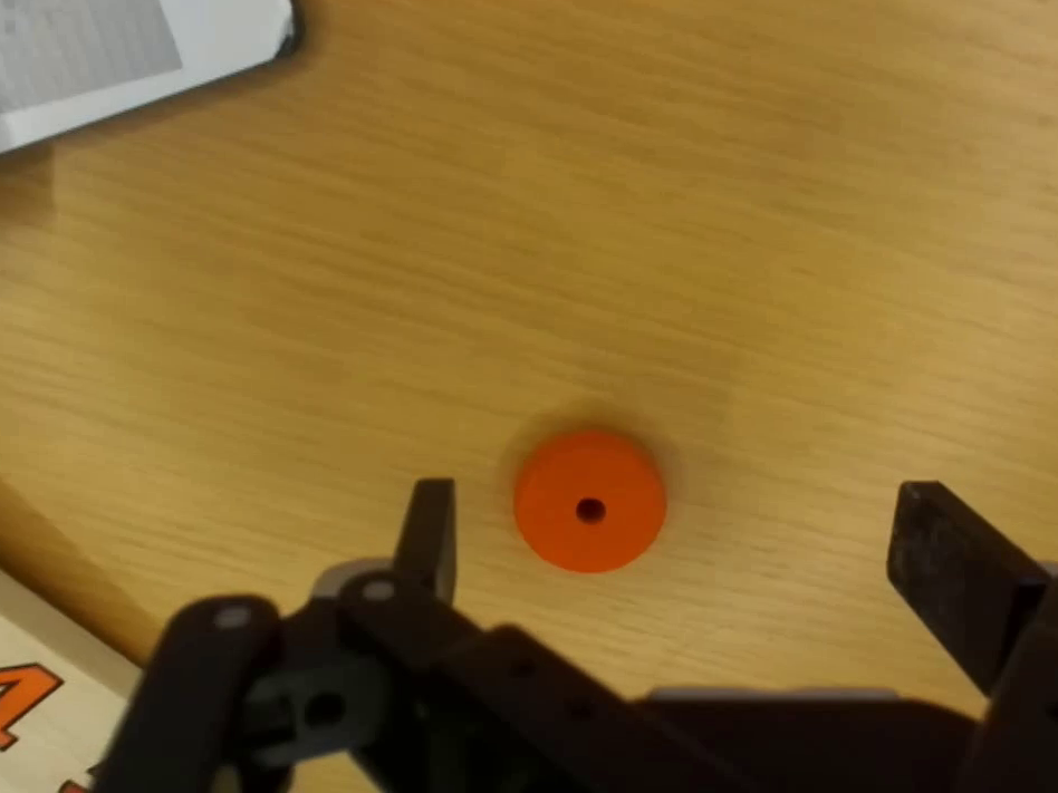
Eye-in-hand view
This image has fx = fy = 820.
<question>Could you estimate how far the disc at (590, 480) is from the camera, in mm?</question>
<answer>roughly 198 millimetres</answer>
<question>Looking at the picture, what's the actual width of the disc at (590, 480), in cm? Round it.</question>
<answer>roughly 4 centimetres</answer>
